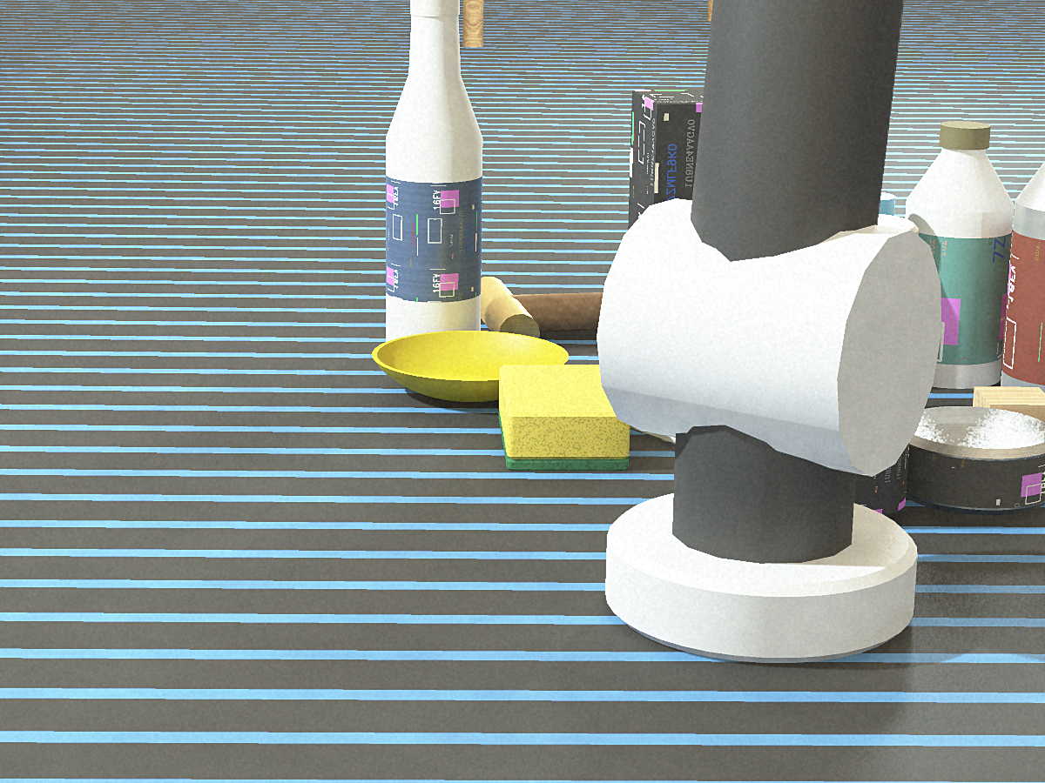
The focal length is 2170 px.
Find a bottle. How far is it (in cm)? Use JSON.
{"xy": [434, 186], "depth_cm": 132.4}
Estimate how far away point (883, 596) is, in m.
0.909
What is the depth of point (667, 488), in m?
1.124
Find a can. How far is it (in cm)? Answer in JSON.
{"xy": [977, 461], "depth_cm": 108.0}
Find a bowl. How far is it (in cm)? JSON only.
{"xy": [461, 361], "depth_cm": 133.7}
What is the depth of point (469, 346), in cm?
134.4
